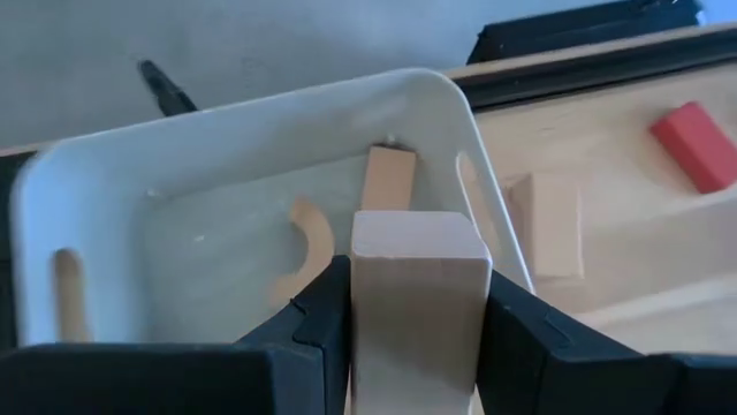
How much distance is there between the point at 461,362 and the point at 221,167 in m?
0.181

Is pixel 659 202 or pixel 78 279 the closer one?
pixel 78 279

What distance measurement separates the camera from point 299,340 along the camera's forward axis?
0.061 metres

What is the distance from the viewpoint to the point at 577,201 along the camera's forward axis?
0.734ft

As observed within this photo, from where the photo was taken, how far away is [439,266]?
7.4cm

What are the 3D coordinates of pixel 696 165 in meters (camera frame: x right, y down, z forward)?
(0.226, -0.032, 0.257)

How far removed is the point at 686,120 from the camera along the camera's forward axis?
257 millimetres

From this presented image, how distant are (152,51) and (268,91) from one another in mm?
389

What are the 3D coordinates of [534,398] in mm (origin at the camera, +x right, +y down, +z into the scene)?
(27, 31, 62)

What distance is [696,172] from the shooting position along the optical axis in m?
0.260

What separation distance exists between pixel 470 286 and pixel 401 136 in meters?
0.160

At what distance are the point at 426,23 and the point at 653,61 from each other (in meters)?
1.109

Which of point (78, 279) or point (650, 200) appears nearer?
point (78, 279)

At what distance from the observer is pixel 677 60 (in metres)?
0.274

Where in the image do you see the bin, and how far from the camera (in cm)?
(93, 189), 18.3 cm

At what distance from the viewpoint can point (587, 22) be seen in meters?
0.720

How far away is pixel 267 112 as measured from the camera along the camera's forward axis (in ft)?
0.587

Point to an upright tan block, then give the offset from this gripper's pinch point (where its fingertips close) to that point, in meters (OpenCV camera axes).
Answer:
(419, 302), offset (0.000, 0.000, -0.033)

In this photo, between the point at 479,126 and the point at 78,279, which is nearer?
the point at 78,279
